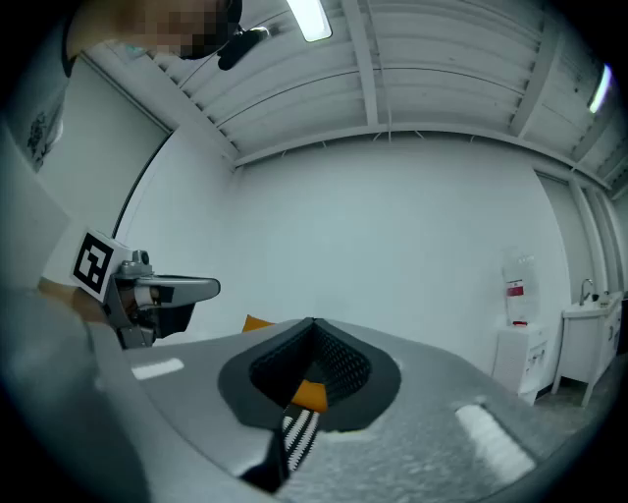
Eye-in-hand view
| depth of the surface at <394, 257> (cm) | 95 |
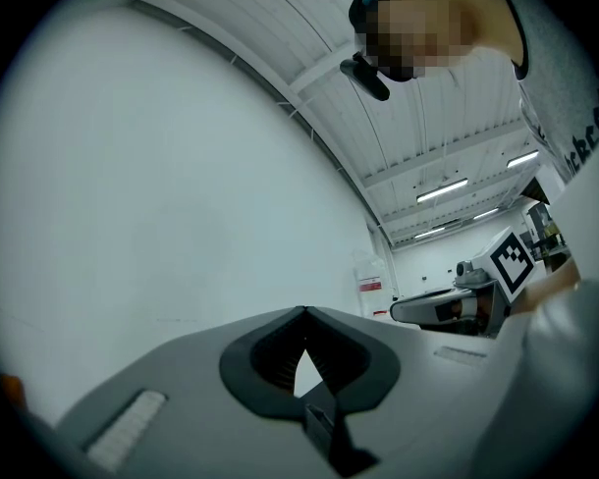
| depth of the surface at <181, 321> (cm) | 26 |
